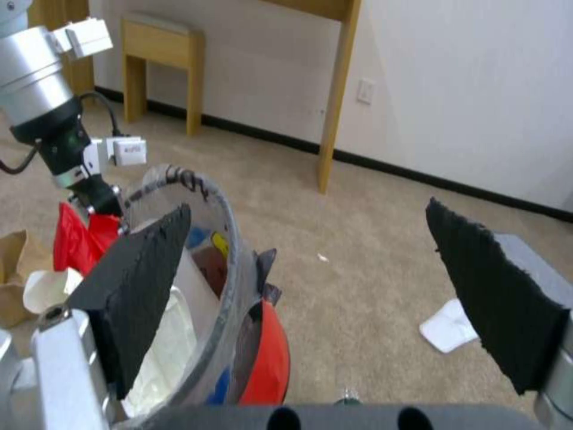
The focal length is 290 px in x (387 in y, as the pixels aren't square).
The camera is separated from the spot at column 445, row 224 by 10.9 centimeters.
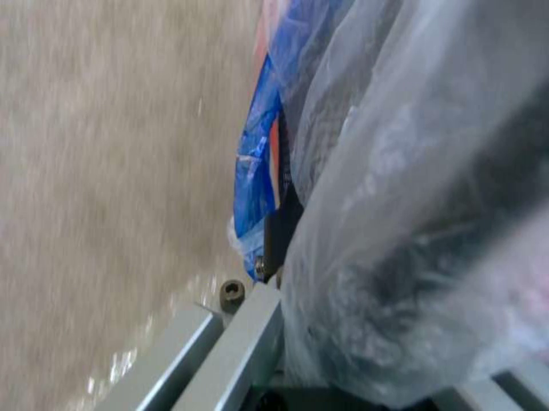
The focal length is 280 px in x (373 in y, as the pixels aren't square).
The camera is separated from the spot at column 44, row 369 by 31.1 centimeters.
